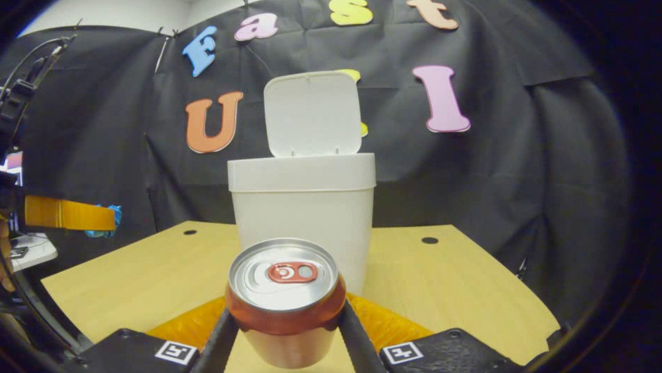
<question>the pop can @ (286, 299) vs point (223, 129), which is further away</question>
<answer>point (223, 129)</answer>
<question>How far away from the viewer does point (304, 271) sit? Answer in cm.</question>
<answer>about 10.5 centimeters</answer>
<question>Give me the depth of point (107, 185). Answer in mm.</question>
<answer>about 652 millimeters</answer>
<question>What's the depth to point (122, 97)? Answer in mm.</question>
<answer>about 675 millimeters</answer>
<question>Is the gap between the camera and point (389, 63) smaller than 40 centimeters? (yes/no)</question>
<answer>no</answer>
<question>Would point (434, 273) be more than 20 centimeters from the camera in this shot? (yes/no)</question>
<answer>yes</answer>
